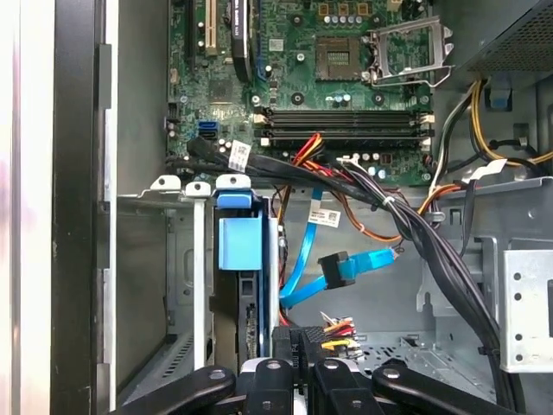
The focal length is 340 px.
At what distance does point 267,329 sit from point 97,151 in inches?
4.85

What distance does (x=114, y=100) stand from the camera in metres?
0.165

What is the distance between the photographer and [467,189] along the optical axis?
9.64 inches

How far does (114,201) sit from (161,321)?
0.546 feet

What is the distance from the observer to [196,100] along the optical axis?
31.6cm

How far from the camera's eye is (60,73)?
0.157 m

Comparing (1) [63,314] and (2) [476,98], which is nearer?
(1) [63,314]

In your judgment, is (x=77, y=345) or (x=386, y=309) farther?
(x=386, y=309)

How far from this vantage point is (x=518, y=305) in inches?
6.66

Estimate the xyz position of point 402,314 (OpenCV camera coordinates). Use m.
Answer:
(0.123, 0.099, 0.328)

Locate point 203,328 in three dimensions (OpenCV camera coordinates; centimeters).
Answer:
(-3.6, 6.0, 17.5)

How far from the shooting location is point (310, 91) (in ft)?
1.044

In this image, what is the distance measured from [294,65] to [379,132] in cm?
10.1

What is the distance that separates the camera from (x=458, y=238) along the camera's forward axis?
0.859 ft

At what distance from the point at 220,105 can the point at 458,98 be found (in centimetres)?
22.7

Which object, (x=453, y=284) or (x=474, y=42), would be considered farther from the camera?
(x=474, y=42)

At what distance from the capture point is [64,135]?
157 millimetres

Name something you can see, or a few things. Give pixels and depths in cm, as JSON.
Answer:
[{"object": "disk", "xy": [238, 246], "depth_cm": 17.3}]
